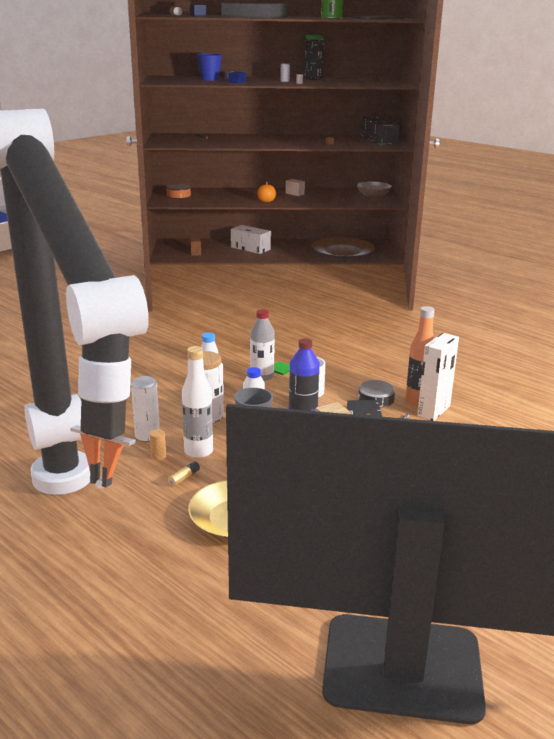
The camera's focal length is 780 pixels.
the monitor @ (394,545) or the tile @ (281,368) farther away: The tile
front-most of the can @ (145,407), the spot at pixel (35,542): The spot at pixel (35,542)
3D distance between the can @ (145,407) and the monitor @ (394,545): 75 centimetres
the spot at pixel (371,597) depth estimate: 106 centimetres
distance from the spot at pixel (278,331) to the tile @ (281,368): 25 centimetres
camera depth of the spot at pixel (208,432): 159 centimetres
